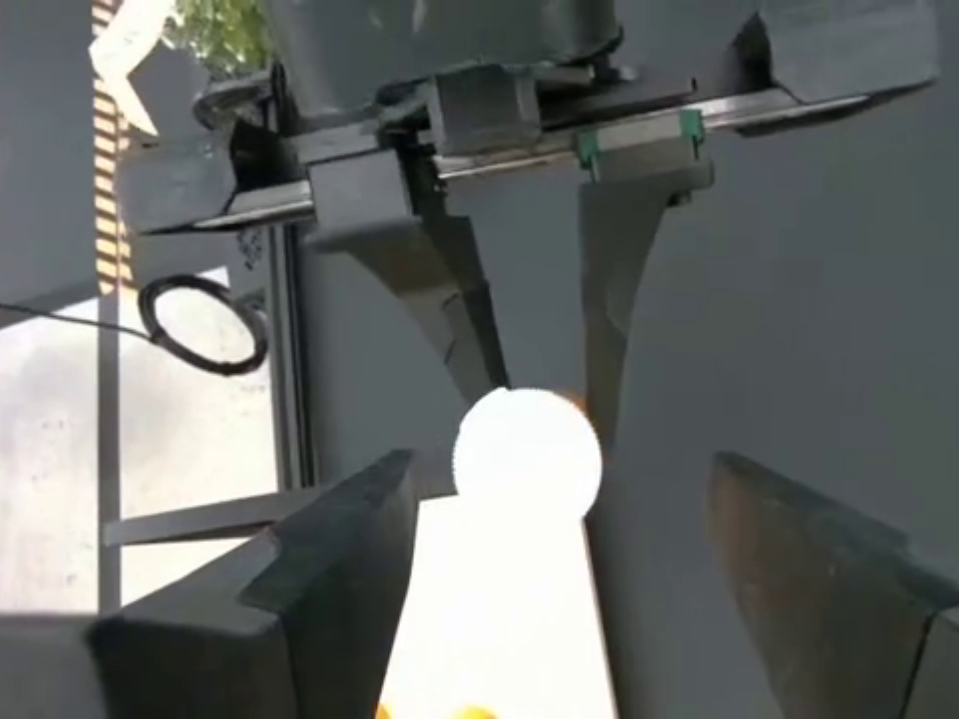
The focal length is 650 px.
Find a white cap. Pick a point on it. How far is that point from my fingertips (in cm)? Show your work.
Where the fingertips would meet: pixel (573, 480), depth ≈ 11.0 cm
White cap: pixel (528, 446), depth ≈ 11.1 cm
Forward = object depth − fingertip depth = 11.1 − 11.0 = 0.1 cm
Right of the fingertips ≈ -0.8 cm
Down from the fingertips ≈ -0.5 cm
Distance = √(forward² + right² + down²) = √(0.1² + (-0.8)² + (-0.5)²) = 0.9 cm
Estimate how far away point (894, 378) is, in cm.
36.7
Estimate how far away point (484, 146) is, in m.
0.132
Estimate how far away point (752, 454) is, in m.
0.383
